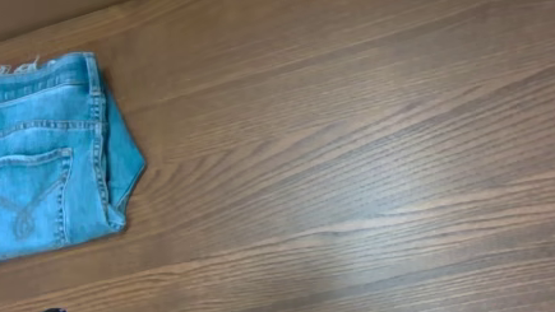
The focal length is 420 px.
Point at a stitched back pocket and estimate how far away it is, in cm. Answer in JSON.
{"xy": [14, 184], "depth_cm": 49.6}
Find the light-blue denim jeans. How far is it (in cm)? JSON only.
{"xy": [46, 156], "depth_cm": 49.3}
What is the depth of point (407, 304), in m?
0.456
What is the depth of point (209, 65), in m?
0.545
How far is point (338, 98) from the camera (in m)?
0.511
